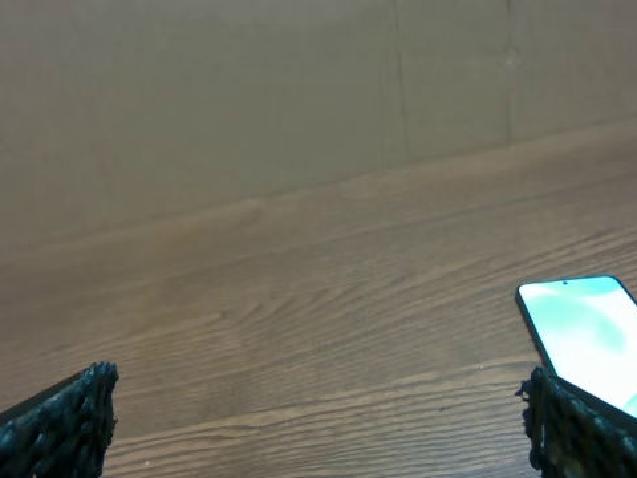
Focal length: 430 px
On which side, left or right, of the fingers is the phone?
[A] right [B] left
[A]
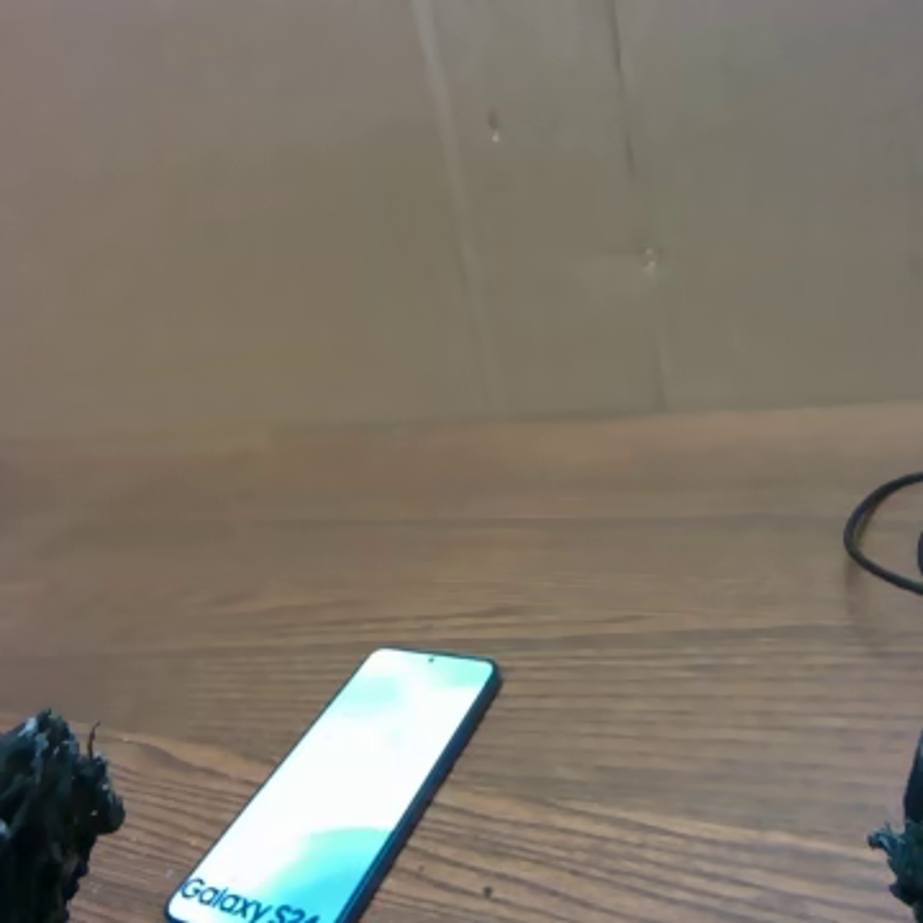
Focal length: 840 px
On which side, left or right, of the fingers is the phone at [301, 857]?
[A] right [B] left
[B]
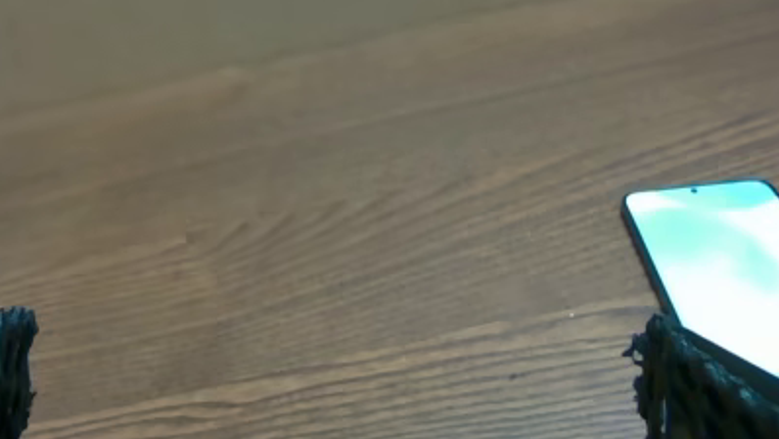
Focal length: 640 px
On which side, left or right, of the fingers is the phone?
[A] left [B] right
[B]
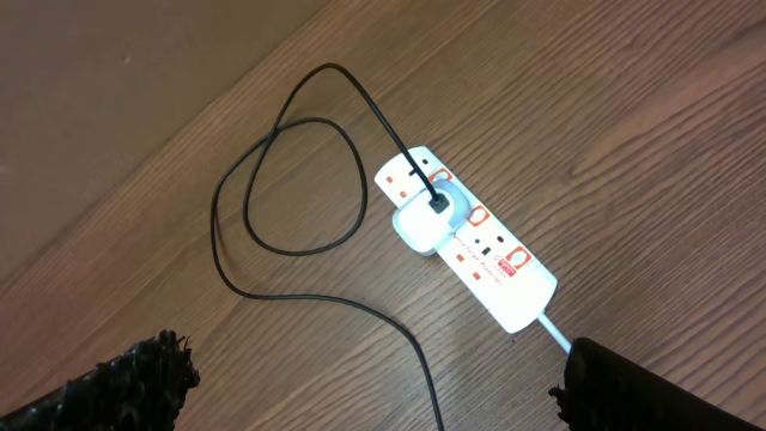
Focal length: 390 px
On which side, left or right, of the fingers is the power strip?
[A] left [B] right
[B]
